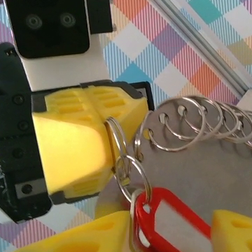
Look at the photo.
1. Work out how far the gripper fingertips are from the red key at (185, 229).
0.7cm
